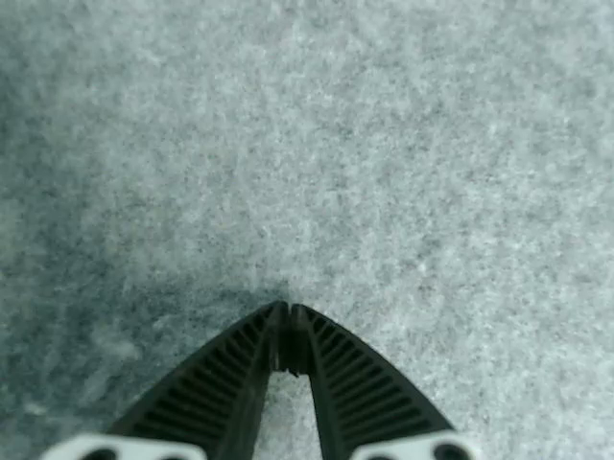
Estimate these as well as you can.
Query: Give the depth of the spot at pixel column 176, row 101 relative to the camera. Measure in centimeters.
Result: About 12.7 centimeters.
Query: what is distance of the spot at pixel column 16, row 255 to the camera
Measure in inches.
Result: About 4.7 inches.
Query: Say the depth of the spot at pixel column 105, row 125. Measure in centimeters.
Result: About 12.4 centimeters.
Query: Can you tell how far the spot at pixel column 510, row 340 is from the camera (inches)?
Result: About 5.0 inches.
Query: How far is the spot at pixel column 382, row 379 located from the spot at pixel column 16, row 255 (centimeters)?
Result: About 10.3 centimeters.
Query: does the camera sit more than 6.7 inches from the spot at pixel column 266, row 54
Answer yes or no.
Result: No.
